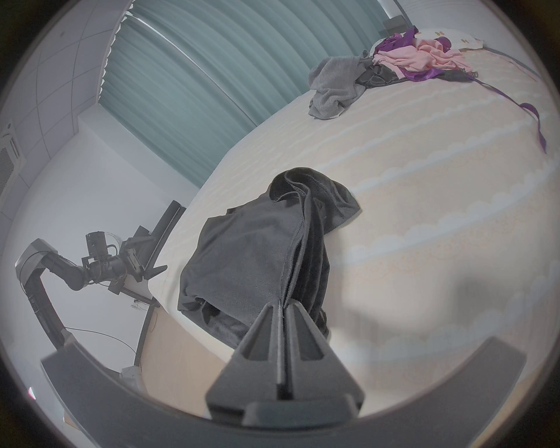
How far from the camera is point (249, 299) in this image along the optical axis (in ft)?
0.473

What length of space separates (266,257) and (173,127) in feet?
7.847

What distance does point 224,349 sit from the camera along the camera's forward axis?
0.144 m

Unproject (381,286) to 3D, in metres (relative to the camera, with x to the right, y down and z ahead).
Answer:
(0.074, 0.045, 0.092)

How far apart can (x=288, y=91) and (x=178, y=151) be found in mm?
1762

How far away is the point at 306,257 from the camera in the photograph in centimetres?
11.2

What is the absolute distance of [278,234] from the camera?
171mm

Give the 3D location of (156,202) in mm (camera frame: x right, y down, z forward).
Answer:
(-1945, -347, 1975)

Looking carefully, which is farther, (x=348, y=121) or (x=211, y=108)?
(x=211, y=108)

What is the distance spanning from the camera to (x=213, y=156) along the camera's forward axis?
75.28 inches

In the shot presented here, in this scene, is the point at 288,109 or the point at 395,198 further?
the point at 288,109

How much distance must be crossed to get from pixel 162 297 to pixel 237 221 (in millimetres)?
424

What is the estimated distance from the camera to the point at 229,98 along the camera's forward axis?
1252 mm

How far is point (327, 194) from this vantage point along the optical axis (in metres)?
0.146

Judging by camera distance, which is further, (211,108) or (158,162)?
(158,162)

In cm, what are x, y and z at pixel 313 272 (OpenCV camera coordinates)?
(2.6, 3.7, 11.1)

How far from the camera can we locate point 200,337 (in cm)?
18.8

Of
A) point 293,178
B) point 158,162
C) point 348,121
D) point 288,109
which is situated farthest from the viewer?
point 158,162

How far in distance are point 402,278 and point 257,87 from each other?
175.5 centimetres

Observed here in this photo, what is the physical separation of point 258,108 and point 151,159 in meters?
1.927

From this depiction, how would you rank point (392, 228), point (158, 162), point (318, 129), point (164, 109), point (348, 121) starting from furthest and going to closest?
point (158, 162) → point (164, 109) → point (318, 129) → point (348, 121) → point (392, 228)

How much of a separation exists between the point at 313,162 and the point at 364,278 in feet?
0.663

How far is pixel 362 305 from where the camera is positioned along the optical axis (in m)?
0.094
